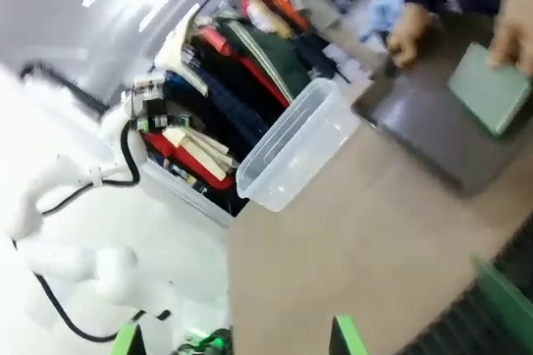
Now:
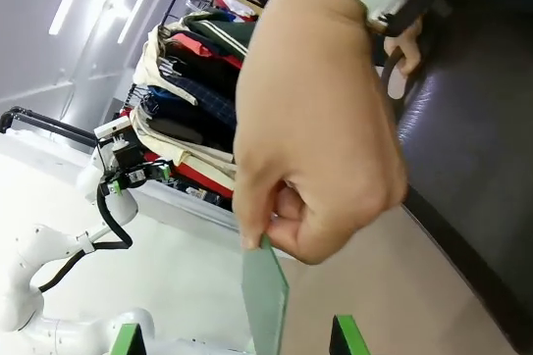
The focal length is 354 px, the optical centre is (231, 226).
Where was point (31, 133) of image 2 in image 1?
[47, 90]
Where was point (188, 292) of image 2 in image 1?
[160, 267]
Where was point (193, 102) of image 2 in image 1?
[204, 93]
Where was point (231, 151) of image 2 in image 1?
[227, 144]
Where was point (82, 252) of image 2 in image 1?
[91, 185]
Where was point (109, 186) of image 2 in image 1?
[139, 123]
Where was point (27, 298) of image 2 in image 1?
[33, 214]
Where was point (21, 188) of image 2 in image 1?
[28, 136]
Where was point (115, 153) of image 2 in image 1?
[145, 102]
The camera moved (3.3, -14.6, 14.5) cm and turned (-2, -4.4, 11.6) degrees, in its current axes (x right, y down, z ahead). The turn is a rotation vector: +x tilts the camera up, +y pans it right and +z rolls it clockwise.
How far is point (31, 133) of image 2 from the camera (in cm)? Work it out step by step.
In image 1: (47, 90)
Lens distortion: too large to triangulate
Depth ≈ 198.1 cm
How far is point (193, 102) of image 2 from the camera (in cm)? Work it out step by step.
In image 1: (204, 93)
Lens distortion: too large to triangulate
Depth ≈ 167.0 cm
